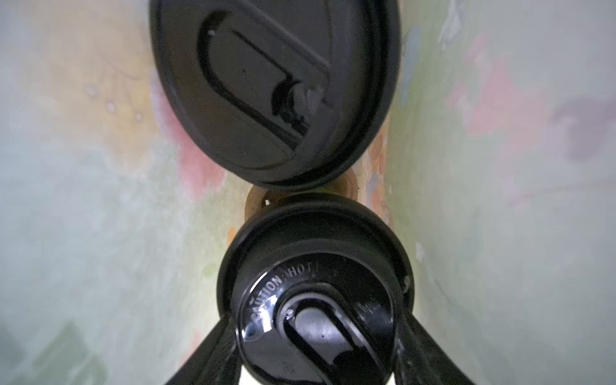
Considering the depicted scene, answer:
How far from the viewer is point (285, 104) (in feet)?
0.233

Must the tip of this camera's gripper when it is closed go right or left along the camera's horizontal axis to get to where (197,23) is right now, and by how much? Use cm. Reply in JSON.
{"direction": "left", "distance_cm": 3.5}

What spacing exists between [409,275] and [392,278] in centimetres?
1.8

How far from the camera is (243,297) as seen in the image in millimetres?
76

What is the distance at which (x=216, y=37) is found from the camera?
0.065 meters

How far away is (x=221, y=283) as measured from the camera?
0.092m

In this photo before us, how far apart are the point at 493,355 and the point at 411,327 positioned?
12.9 centimetres

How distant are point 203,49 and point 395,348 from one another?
0.368 ft

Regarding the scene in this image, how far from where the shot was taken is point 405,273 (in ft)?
0.305

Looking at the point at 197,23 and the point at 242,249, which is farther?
the point at 242,249

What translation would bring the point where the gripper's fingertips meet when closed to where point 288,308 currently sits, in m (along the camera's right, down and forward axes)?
(-0.009, -0.012, -0.019)

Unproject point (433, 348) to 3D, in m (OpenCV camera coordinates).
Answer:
(0.035, 0.046, 0.066)

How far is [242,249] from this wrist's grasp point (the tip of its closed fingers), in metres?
0.041

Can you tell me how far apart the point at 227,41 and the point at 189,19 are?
0.013 meters

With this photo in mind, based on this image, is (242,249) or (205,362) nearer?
(205,362)

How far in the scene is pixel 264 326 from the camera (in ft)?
0.253

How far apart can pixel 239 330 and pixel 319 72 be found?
0.282 ft

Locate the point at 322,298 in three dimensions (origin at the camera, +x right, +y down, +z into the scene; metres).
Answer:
(0.002, 0.035, 0.075)

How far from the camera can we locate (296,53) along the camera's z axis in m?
0.061

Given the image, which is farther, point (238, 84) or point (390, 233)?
point (390, 233)

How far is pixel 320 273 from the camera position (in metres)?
0.078

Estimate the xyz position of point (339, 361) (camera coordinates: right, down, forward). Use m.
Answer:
(0.008, 0.059, 0.079)

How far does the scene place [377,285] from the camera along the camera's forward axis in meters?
0.079
